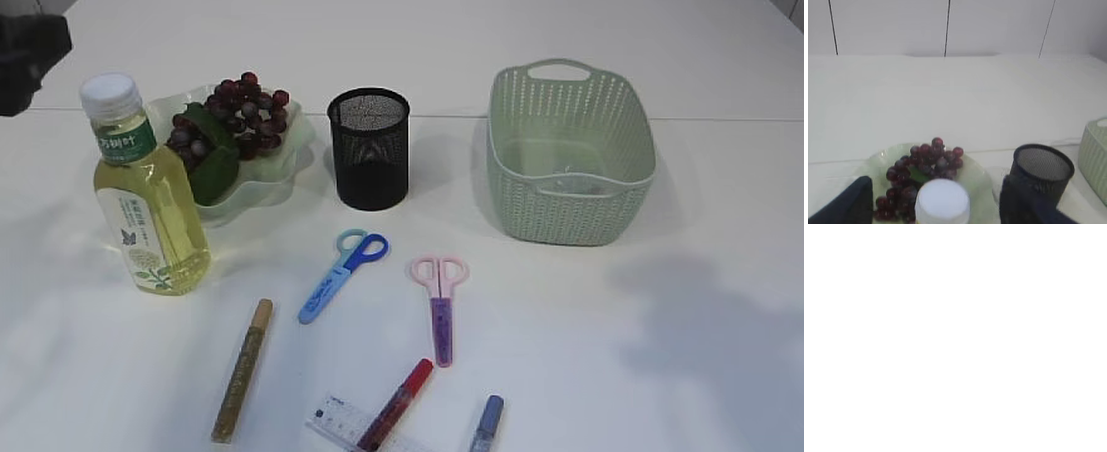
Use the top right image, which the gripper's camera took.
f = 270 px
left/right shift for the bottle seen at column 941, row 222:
Right: 5 millimeters
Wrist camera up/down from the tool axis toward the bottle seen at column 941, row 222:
Down
